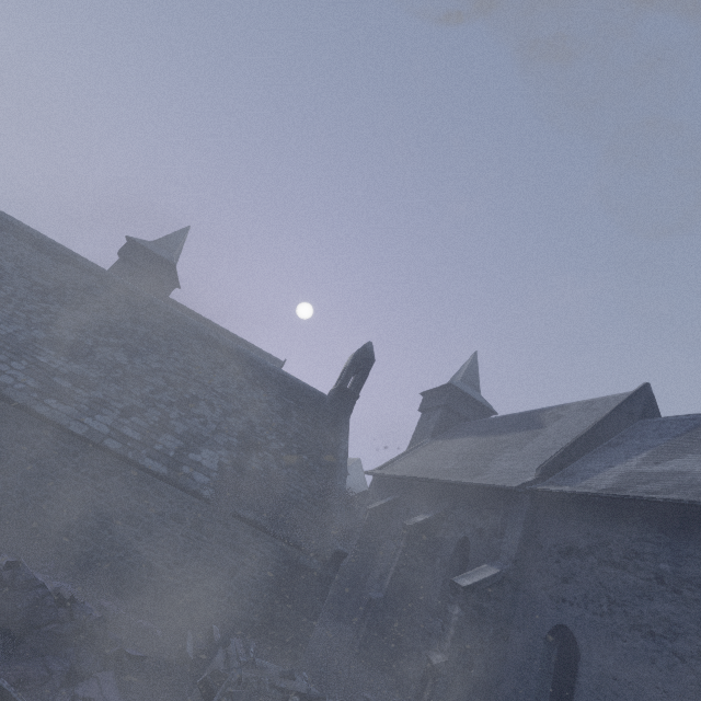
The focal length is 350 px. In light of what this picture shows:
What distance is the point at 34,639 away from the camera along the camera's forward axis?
213 inches

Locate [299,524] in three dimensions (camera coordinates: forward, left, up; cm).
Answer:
(1080, 157, -535)

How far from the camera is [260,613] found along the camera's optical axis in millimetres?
9945

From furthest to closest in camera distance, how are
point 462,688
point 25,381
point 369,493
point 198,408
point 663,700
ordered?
point 369,493
point 198,408
point 25,381
point 462,688
point 663,700

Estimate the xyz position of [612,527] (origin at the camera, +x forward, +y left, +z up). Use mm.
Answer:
(8547, -6397, -4314)

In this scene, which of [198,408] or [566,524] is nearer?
[566,524]

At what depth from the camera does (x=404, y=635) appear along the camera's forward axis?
489 inches

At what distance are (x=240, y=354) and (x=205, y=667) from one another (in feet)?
42.1

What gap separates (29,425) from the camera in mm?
9586

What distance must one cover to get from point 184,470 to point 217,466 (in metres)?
1.05

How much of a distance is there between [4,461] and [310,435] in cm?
958

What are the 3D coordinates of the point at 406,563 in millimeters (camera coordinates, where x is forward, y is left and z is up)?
(13375, -2153, -8129)

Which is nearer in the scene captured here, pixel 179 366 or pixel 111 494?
pixel 111 494

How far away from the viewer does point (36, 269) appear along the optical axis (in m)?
14.8

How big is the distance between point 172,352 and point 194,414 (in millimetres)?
3745

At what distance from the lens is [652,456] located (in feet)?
32.7

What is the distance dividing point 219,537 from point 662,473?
11934 mm

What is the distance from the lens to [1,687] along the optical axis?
421 centimetres

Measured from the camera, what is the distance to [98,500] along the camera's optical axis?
958 cm

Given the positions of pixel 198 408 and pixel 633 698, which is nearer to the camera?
pixel 633 698

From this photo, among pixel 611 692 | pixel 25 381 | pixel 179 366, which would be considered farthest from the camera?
pixel 179 366

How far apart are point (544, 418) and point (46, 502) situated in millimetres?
18791

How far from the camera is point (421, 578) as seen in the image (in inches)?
523
